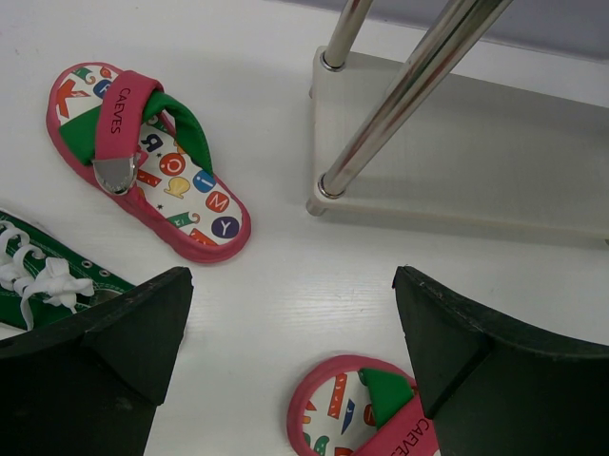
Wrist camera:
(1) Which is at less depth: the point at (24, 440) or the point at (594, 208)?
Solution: The point at (24, 440).
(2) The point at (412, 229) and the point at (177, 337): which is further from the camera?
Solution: The point at (412, 229).
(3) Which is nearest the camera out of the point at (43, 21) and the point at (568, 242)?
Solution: The point at (43, 21).
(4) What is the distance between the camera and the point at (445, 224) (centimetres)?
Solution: 48.6 centimeters.
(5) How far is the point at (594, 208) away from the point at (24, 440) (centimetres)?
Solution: 59.2 centimeters.
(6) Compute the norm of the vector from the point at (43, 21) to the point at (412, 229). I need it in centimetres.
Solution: 50.0 centimeters.
